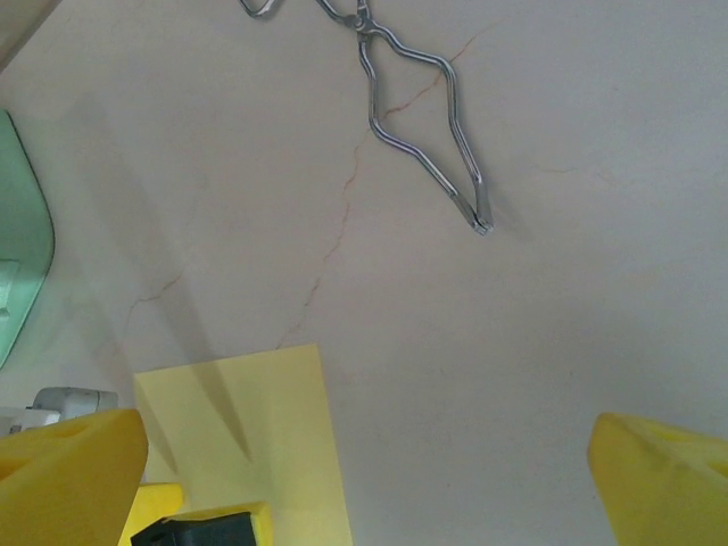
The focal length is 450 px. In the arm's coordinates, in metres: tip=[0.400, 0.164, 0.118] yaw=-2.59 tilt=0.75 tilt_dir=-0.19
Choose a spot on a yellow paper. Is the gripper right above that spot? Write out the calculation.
Yellow paper: pixel (239, 427)
Where the gripper would land: (513, 360)
Offset right in the image ≈ -0.166 m
Offset up in the image ≈ -0.060 m
Image right, in the arm's axes = (cos(yaw), sin(yaw)) = (cos(-2.59), sin(-2.59)) = (-0.852, -0.524)
Image up, in the arm's axes = (-sin(yaw), cos(yaw)) = (0.524, -0.852)
Move = offset right · image right + offset up · image up = -0.166 · (-0.852, -0.524) + (-0.060) · (0.524, -0.852) = (0.110, 0.138) m
Target = tip + move = (0.400, 0.164) + (0.110, 0.138) = (0.510, 0.302) m
Length of the move = √(0.110² + 0.138²) = 0.176 m
Lined up (within 0.02 m)? 0.176 ≥ 0.02, so no
